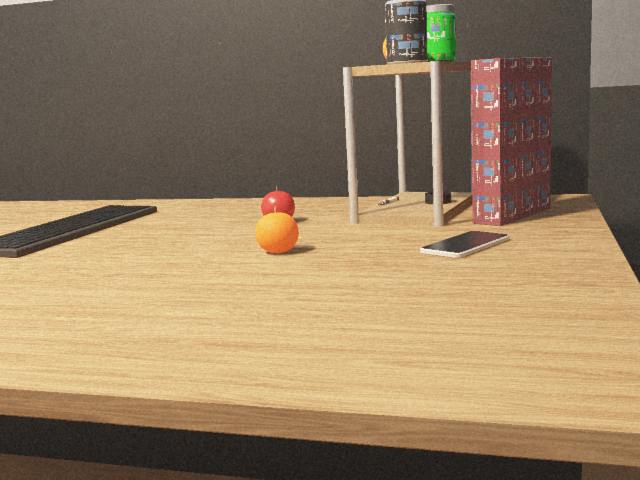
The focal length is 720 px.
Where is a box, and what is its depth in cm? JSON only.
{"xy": [510, 138], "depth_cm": 124.5}
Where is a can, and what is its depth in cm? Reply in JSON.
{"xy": [406, 31], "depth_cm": 126.7}
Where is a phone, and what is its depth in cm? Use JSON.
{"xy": [464, 244], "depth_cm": 109.3}
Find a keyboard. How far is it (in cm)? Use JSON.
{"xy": [69, 229], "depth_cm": 135.9}
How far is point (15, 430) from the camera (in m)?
2.364
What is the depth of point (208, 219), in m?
1.481
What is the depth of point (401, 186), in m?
1.590
